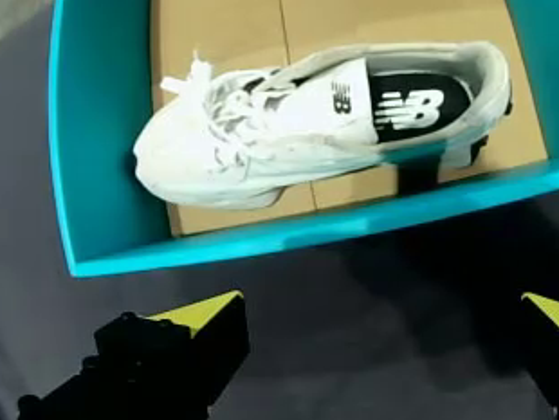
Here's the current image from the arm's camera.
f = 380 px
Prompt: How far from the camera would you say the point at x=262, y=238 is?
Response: 7.6 inches

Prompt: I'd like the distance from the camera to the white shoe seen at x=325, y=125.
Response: 8.4 inches

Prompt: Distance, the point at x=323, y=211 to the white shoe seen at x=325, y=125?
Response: 3.9 inches

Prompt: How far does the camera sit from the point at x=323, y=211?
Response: 11.8 inches

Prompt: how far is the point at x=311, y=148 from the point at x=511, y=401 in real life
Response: 12.6 inches

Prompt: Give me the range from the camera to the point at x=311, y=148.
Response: 8.1 inches

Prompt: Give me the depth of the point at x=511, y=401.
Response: 11.6 inches

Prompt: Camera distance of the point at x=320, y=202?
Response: 12.7 inches

